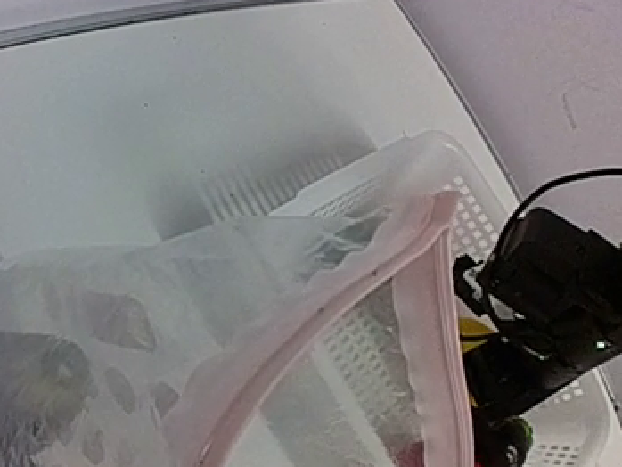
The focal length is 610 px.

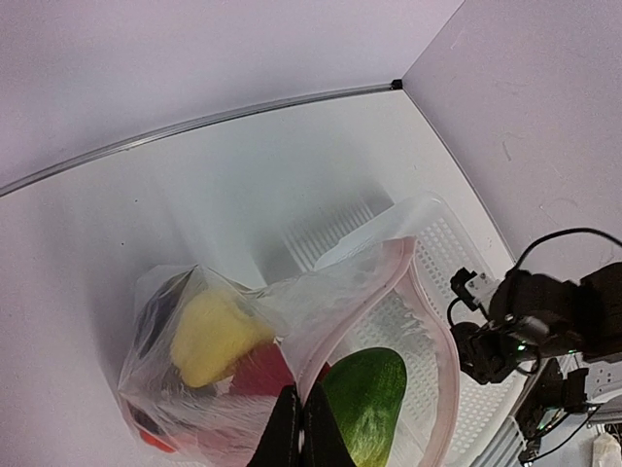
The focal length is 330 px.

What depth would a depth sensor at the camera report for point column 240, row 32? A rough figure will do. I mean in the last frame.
Roughly 0.40 m.

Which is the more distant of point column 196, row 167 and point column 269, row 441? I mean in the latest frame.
Point column 196, row 167.

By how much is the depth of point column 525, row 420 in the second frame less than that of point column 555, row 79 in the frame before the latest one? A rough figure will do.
0.23 m.

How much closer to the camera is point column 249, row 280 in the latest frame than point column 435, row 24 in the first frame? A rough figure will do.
0.36 m.

